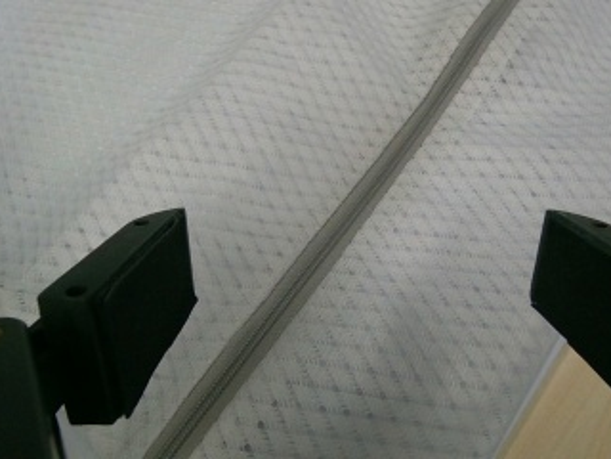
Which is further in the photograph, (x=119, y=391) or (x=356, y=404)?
(x=356, y=404)

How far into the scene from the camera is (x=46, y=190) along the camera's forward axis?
162 mm

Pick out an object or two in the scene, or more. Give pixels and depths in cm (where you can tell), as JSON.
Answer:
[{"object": "mesh", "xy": [167, 123]}, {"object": "zipper", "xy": [350, 205], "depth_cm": 15.7}]

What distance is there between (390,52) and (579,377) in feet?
0.499

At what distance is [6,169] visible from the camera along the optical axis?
167mm

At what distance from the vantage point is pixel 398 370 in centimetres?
13.4

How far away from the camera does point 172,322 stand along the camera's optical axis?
0.295 ft

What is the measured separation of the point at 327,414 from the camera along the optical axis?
13.1cm

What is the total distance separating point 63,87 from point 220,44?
69 millimetres

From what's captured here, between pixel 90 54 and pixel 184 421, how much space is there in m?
0.160

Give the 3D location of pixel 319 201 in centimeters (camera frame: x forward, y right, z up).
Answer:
(15.8, 0.6, 1.0)

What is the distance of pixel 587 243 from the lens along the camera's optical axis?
8.1cm

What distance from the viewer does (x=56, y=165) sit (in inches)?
6.57

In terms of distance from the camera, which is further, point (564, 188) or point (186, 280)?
point (564, 188)

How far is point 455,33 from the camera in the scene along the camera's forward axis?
17.9 centimetres

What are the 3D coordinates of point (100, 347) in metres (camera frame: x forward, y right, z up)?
(0.067, -0.032, -0.018)

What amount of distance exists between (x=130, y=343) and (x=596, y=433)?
160 mm

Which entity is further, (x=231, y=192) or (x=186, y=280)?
(x=231, y=192)
